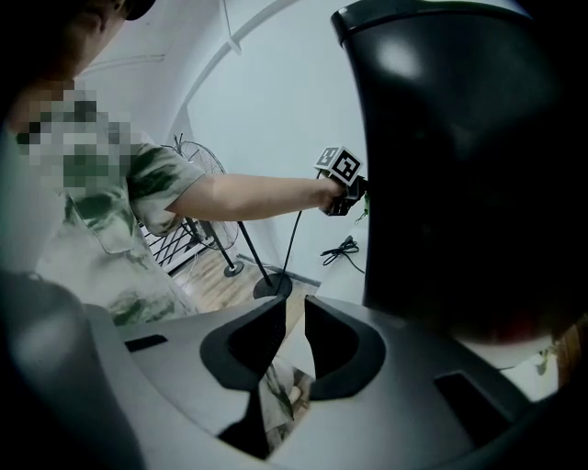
Query: How distant is the point at <260, 281> from the point at <220, 146>? Give it in metres.
Result: 1.359 m
Query: How distant is the point at <354, 124> from the point at <179, 144>? Give it in metres.
Result: 1.602 m
Query: How distant is the point at <345, 107> from the point at <254, 217>? Give it in metres.
Result: 0.630 m
Query: Depth estimate for the point at <220, 146>, please. Give it in metres.
Result: 0.996 m
Query: Depth reading at the point at <345, 107>? Give it in metres.
Result: 0.479 m
Query: Quick one: the point at <354, 124> nearer the lens than the point at <213, 130>? Return a boolean.
Result: true
Query: What's the distance to the point at <254, 217> from the camera position? Give it in metres.
Result: 0.290 m
